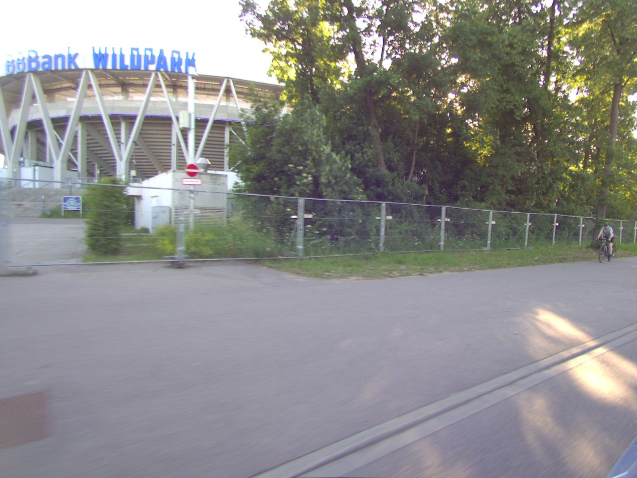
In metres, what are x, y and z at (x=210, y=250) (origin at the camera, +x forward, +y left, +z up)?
(11.40, 3.05, -0.32)

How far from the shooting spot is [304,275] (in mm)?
9566

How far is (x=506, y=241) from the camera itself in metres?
19.6

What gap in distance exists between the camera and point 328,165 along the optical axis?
1314 centimetres

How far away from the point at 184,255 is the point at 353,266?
15.0ft

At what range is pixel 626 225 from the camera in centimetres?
2955

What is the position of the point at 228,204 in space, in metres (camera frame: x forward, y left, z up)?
(24.87, 5.57, 2.05)

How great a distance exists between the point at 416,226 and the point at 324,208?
19.9 ft

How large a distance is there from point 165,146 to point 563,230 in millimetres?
66816

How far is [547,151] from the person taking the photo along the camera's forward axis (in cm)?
2383

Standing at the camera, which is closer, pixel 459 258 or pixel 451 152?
pixel 459 258

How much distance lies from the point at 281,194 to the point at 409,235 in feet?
21.5

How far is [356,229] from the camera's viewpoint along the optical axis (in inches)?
602

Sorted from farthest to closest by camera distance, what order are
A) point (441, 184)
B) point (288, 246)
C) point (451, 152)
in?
point (451, 152) > point (441, 184) > point (288, 246)

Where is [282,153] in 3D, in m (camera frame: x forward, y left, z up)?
(13.81, 1.24, 2.86)

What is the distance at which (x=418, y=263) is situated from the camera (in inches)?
499

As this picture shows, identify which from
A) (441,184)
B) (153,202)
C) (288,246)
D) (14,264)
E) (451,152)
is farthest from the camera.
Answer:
(451,152)

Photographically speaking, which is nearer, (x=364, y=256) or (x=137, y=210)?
(x=364, y=256)

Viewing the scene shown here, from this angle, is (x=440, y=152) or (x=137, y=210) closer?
(x=440, y=152)

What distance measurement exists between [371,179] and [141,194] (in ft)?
49.8

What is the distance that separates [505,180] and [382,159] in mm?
9704

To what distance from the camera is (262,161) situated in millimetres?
14080

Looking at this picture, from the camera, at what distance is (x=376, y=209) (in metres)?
15.9
